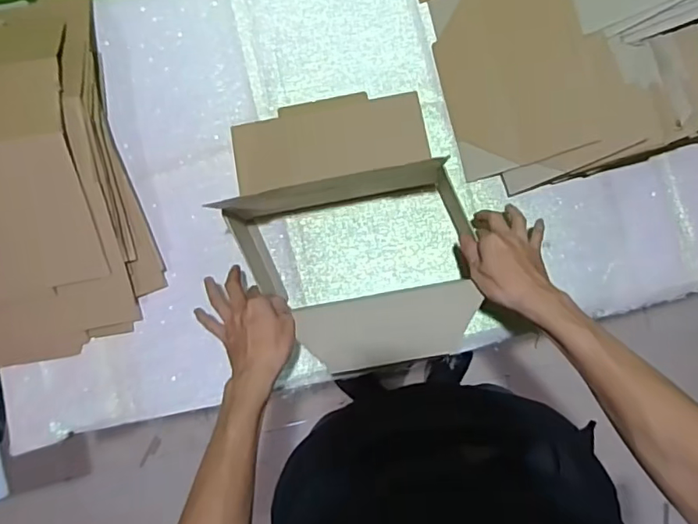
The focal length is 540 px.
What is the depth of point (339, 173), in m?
0.631
